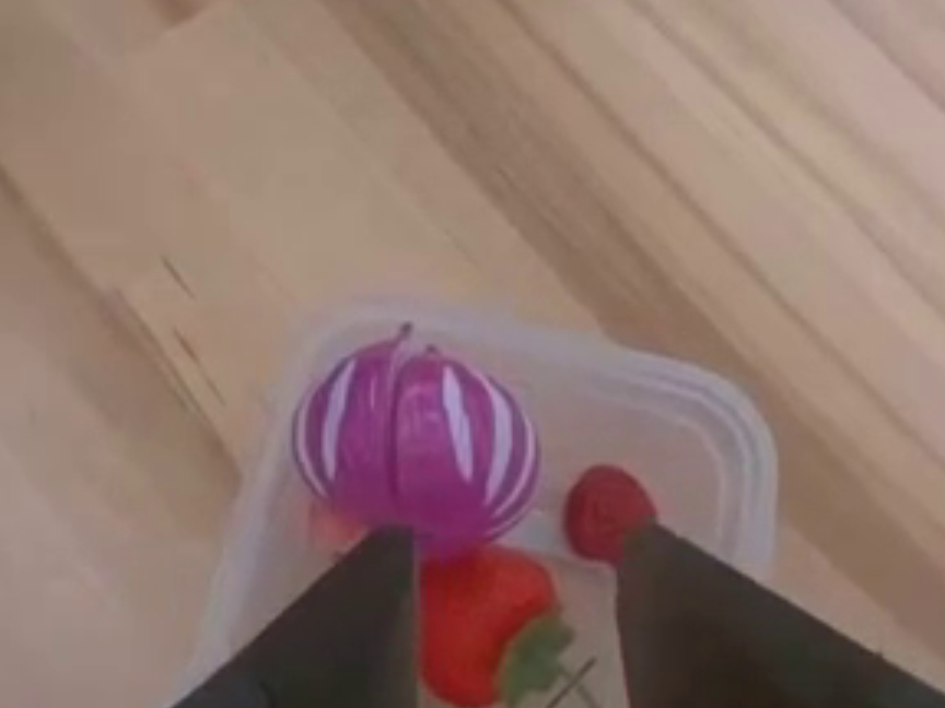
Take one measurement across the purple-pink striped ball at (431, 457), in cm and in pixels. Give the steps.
Physical size ≈ 5.4 cm
Endpoints: (315, 384), (524, 515)
Size in pixels = √((524 - 315)² + (515 - 384)²) = 247 px
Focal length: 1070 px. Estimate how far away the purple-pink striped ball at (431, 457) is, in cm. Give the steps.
Depth = focal length · physical size / size in pixels = 1070 · 5.4 / 247 = 23.4 cm
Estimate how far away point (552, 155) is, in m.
0.342
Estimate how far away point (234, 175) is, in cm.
33.1
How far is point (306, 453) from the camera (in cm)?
23.8
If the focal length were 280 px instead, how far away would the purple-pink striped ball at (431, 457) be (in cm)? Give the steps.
Depth = focal length · physical size / size in pixels = 280 · 5.4 / 247 = 6.1 cm
